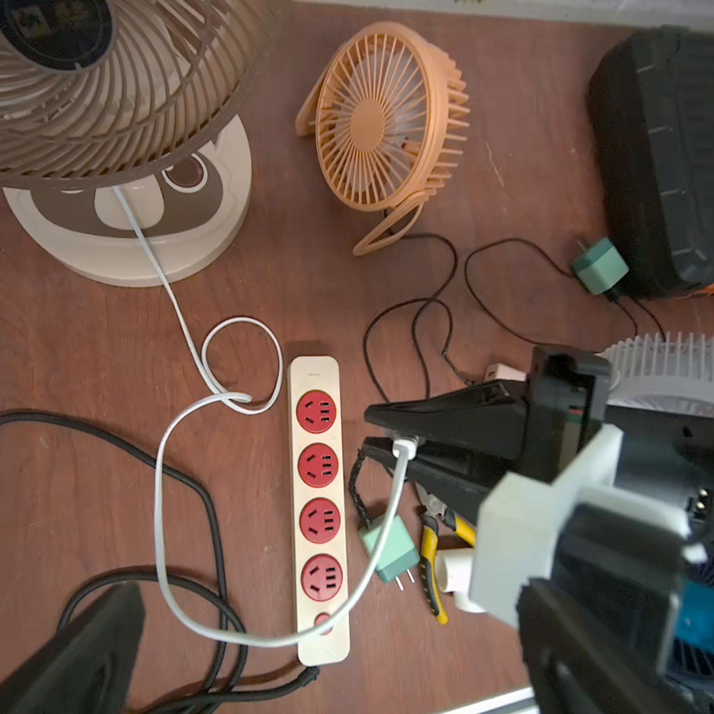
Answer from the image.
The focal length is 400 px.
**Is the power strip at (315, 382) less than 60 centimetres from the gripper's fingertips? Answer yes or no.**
Yes.

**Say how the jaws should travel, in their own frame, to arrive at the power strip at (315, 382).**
1.6 centimetres left, 9.4 centimetres down, 26.7 centimetres forward.

